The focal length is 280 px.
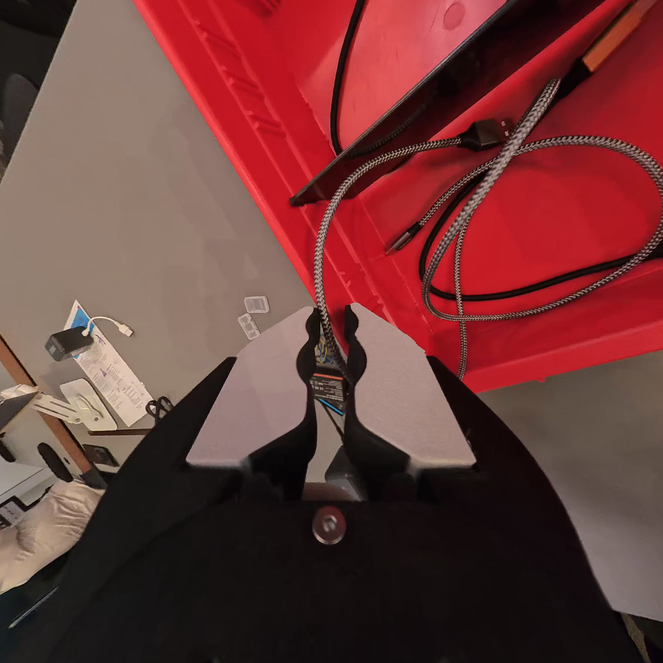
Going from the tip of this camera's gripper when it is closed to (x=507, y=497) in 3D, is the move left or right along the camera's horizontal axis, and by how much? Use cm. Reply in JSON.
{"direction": "right", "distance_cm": 3.5}

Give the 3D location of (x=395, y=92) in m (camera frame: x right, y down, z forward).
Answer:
(0.040, -0.150, 0.174)

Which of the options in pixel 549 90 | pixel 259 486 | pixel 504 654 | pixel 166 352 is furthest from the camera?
pixel 166 352

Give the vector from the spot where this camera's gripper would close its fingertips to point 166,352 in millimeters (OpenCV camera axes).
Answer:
(-306, 49, 371)

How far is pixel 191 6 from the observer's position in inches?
5.52

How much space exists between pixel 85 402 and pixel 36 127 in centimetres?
67.6

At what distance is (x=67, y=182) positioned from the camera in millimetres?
445

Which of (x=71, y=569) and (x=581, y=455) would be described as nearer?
(x=71, y=569)

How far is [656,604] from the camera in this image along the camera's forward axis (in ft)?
0.757

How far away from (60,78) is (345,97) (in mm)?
442

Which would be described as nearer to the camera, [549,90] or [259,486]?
[259,486]

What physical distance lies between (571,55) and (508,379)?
168mm

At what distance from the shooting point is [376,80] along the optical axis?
0.176 m

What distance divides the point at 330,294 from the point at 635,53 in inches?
7.11

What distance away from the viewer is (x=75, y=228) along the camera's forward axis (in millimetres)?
483

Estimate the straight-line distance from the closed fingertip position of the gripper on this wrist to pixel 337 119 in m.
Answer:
0.143

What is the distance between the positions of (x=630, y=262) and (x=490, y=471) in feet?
0.545

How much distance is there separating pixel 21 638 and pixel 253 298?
2401 millimetres

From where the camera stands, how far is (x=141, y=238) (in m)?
0.419

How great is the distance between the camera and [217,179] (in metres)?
0.321

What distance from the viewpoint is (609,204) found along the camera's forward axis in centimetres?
15.2

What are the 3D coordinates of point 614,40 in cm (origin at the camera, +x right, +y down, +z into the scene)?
(12.8, -13.1, 12.6)

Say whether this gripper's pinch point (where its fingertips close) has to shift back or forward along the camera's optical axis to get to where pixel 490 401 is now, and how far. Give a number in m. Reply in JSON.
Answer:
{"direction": "forward", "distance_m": 0.085}

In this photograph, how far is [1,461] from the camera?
2738mm

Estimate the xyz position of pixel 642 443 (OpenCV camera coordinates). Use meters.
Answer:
(0.214, 0.077, 0.191)

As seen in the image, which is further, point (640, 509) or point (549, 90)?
point (640, 509)

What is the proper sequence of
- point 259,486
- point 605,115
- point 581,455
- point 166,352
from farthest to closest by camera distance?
1. point 166,352
2. point 581,455
3. point 605,115
4. point 259,486
